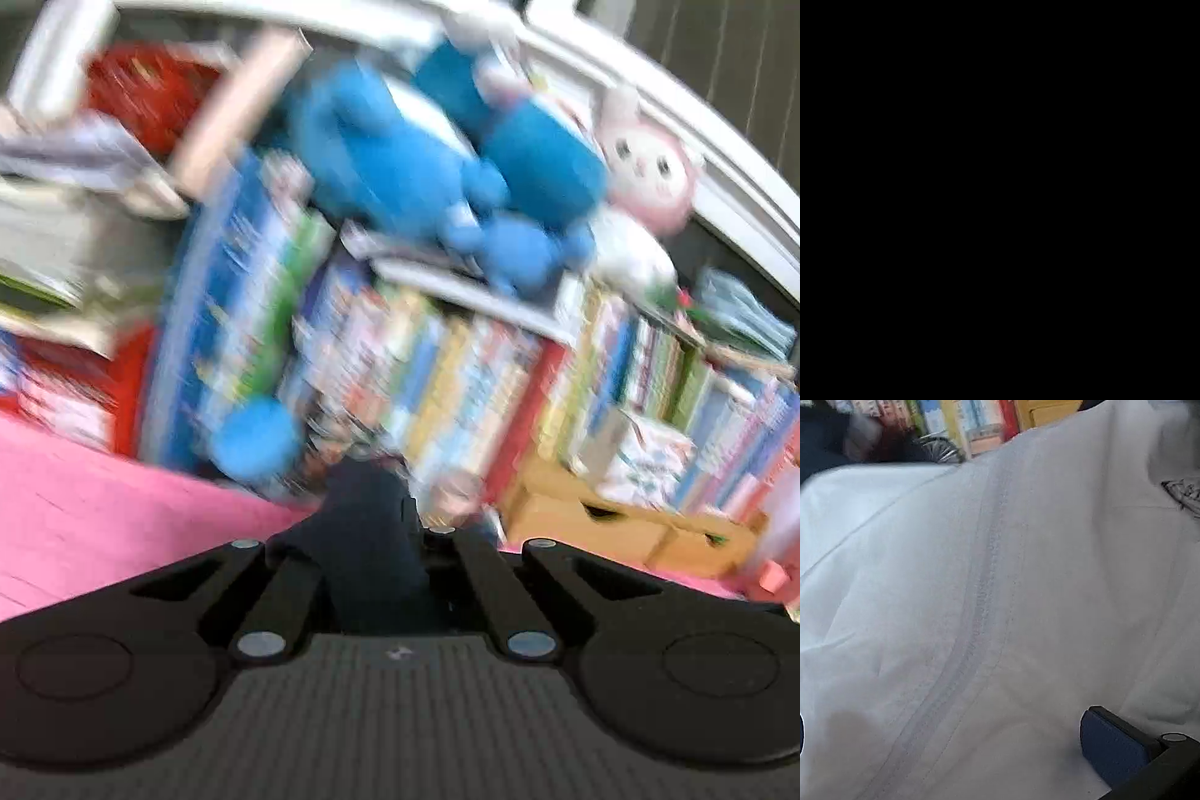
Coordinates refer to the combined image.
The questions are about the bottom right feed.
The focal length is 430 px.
Is it more than 900 mm from the camera to the surface at x=897, y=413? (yes/no) -> No.
The surface at x=1049, y=417 to the surface at x=897, y=413, how far? Roughly is fine. -> Approximately 206 mm.
what is distance of the surface at x=961, y=440 to the camera
Roughly is fine. -> Approximately 546 mm.
